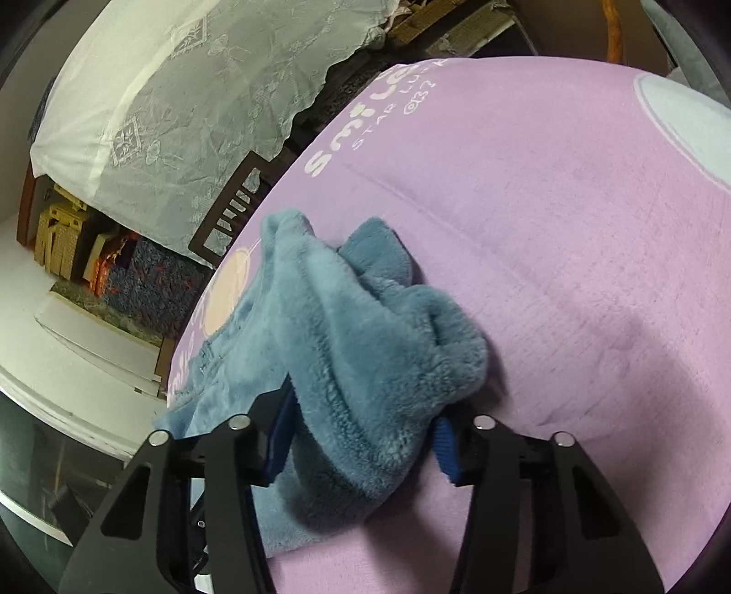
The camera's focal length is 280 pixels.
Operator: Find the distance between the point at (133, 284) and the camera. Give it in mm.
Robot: 1090 mm
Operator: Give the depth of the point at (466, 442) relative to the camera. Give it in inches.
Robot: 2.7 in
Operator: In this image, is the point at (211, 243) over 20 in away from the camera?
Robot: yes
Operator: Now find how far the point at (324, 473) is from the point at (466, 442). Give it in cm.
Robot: 5.0 cm
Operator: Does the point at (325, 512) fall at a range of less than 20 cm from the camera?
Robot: yes
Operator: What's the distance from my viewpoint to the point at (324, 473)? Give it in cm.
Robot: 8.5 cm
